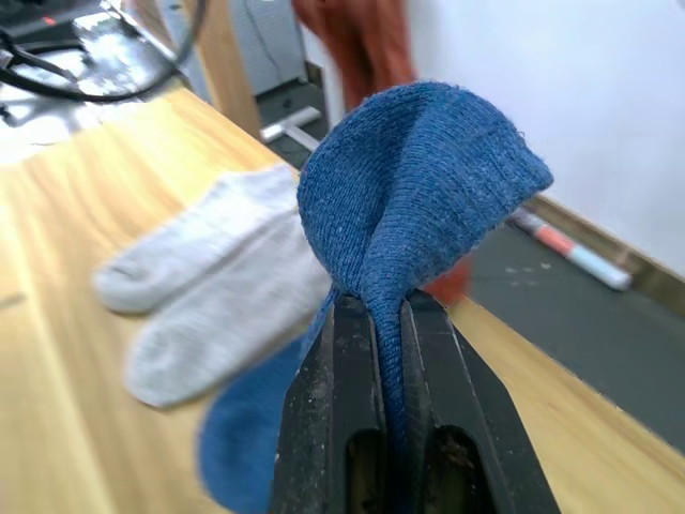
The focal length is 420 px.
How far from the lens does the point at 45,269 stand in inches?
13.71

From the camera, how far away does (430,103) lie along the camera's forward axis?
104 millimetres

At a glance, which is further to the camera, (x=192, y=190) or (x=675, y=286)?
(x=675, y=286)

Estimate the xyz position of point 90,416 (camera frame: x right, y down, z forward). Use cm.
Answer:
(-15.8, 10.0, 25.7)

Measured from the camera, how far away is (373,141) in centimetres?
10.5

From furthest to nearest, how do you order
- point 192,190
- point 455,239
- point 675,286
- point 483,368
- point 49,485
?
point 675,286 → point 192,190 → point 49,485 → point 455,239 → point 483,368

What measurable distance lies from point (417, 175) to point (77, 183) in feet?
1.458

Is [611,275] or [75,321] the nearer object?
[75,321]

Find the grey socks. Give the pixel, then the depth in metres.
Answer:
[213, 269], 0.323 metres

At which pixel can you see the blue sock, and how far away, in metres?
(413, 205), 0.098 metres

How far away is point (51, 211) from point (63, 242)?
0.057 meters

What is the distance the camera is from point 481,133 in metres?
0.101

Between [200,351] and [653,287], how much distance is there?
42.78 inches

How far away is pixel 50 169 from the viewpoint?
0.450 meters

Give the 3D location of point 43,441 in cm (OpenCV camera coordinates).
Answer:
(-18.2, 11.3, 24.9)

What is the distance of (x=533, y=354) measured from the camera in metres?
0.240

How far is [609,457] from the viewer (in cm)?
20.1

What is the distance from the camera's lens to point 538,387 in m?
0.228

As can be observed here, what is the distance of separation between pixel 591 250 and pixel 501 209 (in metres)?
1.132
